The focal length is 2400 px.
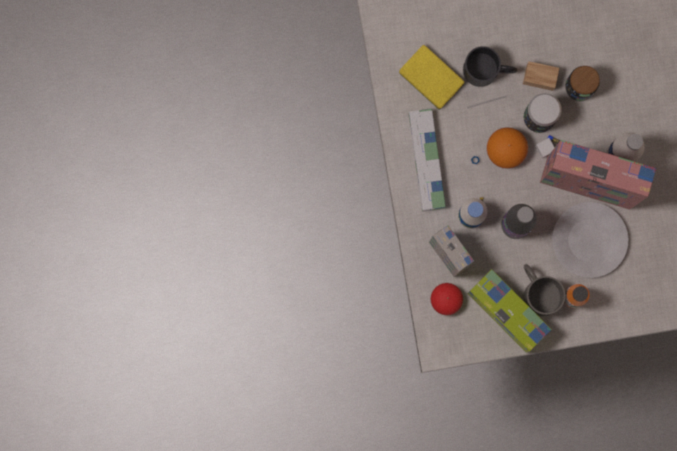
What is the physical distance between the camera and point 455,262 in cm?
467.8

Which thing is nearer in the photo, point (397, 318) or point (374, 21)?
point (374, 21)

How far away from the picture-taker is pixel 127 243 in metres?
5.598

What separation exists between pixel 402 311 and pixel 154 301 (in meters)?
0.577

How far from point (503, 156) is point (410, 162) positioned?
0.198 metres

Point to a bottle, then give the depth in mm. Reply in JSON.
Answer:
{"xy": [576, 296], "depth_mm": 4719}

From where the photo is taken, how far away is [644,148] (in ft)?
16.002

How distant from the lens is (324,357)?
5.578 m

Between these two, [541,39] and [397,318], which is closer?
[541,39]

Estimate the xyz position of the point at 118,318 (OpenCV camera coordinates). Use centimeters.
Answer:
(-51.0, 21.5, 558.3)

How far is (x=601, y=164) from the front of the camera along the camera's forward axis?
459.3 cm

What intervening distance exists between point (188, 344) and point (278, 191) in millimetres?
413

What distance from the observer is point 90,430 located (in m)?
5.561

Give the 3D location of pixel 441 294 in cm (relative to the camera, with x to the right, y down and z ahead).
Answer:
(20.4, 13.8, 479.1)

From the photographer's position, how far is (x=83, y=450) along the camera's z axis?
5557mm

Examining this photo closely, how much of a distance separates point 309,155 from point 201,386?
23.42 inches

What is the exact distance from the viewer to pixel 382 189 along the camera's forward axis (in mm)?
5612

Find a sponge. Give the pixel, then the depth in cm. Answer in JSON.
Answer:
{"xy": [431, 77], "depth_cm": 485.4}
